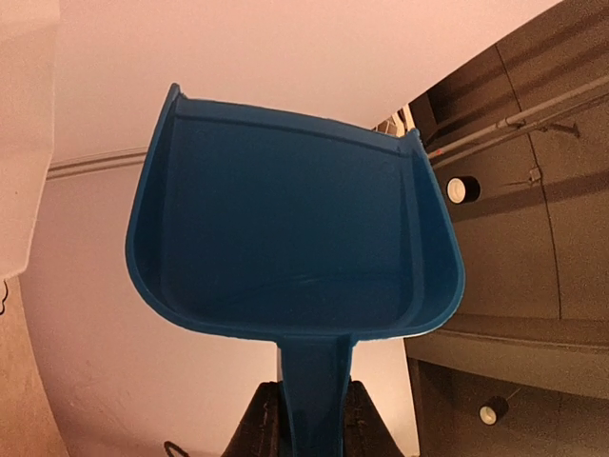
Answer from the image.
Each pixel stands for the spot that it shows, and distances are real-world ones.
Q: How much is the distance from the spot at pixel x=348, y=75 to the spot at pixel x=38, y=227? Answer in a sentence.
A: The straight-line distance between the spot at pixel x=348, y=75 and the spot at pixel x=38, y=227 is 749mm.
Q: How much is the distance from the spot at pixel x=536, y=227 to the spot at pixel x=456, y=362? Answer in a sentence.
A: The straight-line distance between the spot at pixel x=536, y=227 and the spot at pixel x=456, y=362 is 1294mm.
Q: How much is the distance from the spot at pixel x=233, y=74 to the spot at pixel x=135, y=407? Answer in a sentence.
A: The straight-line distance between the spot at pixel x=233, y=74 and the spot at pixel x=135, y=407 is 725mm.
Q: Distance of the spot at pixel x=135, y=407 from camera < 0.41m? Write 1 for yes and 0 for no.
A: 0
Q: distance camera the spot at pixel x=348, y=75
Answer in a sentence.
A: In this image, the depth of the spot at pixel x=348, y=75 is roughly 575mm.
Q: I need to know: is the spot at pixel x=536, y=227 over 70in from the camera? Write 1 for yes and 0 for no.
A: 1
